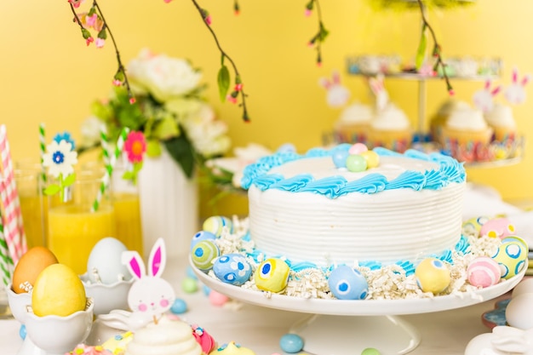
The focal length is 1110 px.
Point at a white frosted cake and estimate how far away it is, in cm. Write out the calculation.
Location: (354, 208)
Edges: (250, 208), (461, 206)
Apparent span = √((461 − 250)² + (208 − 206)²) = 211 px
True span ≈ 21.6 cm
Distance from the camera = focal length × true span / apparent span = 1110 × 21.6 / 211 = 113.6 cm
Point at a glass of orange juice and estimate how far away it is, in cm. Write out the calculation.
Location: (80, 220)
Edges: (66, 265), (96, 169)
Apparent span = √((96 − 66)² + (265 − 169)²) = 101 px
True span ≈ 11.8 cm
Distance from the camera = focal length × true span / apparent span = 1110 × 11.8 / 101 = 129.7 cm
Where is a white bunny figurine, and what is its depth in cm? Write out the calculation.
Location: (149, 283)
Edges: (155, 323), (156, 241)
Apparent span = √((156 − 155)² + (323 − 241)²) = 82 px
True span ≈ 7.4 cm
Distance from the camera = focal length × true span / apparent span = 1110 × 7.4 / 82 = 100.2 cm
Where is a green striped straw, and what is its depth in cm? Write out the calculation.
Location: (110, 168)
Edges: (93, 211), (126, 128)
Apparent span = √((126 − 93)² + (211 − 128)²) = 89 px
True span ≈ 10.7 cm
Distance from the camera = focal length × true span / apparent span = 1110 × 10.7 / 89 = 133.4 cm
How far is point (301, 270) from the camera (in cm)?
112.3
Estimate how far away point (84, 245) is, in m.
1.313
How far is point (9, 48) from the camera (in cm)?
161.5
